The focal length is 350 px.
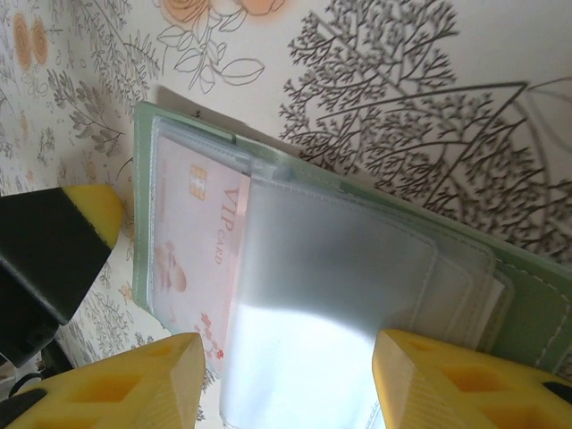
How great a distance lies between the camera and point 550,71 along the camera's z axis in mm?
64

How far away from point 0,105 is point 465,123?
0.421 meters

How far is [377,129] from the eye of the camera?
0.088m

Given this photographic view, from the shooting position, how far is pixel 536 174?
2.69 inches

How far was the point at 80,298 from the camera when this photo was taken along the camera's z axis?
0.154 meters

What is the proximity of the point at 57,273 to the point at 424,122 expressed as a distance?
0.153 metres

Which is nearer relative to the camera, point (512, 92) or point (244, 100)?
point (512, 92)

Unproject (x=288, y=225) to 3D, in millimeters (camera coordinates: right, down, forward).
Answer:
(0, 4, 109)

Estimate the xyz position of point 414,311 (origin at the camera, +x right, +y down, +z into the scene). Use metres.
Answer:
(0.032, 0.025, 0.090)

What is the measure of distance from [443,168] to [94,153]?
0.201 metres

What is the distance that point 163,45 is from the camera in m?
0.143

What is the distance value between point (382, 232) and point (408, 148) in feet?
0.073

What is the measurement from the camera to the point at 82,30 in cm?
19.0

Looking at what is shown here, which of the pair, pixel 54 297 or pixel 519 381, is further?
pixel 54 297

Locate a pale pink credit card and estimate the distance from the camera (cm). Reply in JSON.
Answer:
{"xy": [192, 241], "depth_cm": 14.6}

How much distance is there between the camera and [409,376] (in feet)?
0.241

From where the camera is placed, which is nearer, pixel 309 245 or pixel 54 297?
pixel 309 245

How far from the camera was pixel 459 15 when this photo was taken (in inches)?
2.83
